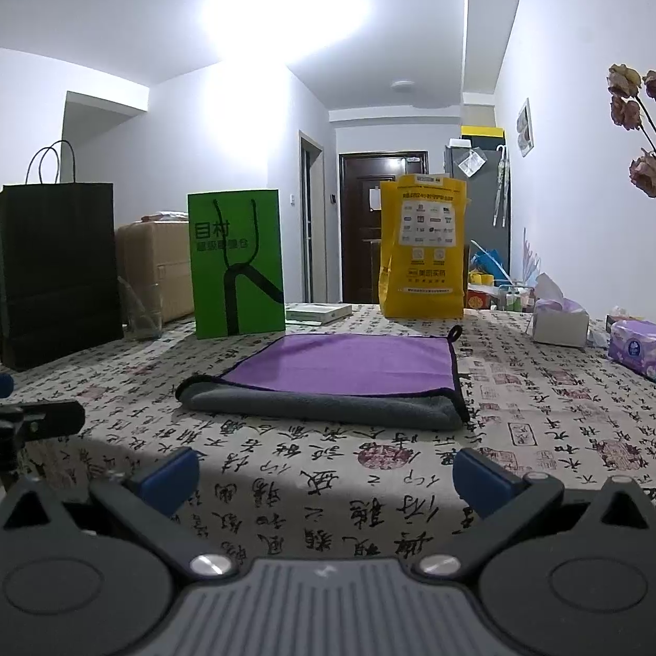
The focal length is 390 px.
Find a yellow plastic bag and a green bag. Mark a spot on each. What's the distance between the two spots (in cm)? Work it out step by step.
Yellow plastic bag: at (423, 208), depth ≈ 73.3 cm
Green bag: at (234, 227), depth ≈ 66.6 cm
Offset across the image ≈ 36.9 cm
Depth offset = 73.3 - 66.6 = 6.7 cm
Total distance = √(offset across the image² + depth offset²) = √(36.9² + 6.7²) = 37.5 cm
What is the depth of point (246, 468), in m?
0.285
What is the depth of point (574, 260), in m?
1.448
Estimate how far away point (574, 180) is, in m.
1.320
